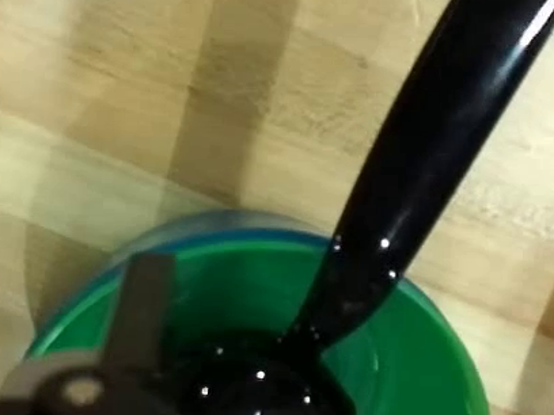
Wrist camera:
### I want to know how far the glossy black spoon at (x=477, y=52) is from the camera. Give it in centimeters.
18.8 cm

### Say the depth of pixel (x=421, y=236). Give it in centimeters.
21.2 cm

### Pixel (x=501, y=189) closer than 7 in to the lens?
No

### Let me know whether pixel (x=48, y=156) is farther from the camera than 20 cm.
Yes

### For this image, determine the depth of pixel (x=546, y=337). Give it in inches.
11.9 in

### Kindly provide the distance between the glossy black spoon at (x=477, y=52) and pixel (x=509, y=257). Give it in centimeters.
11.5 cm

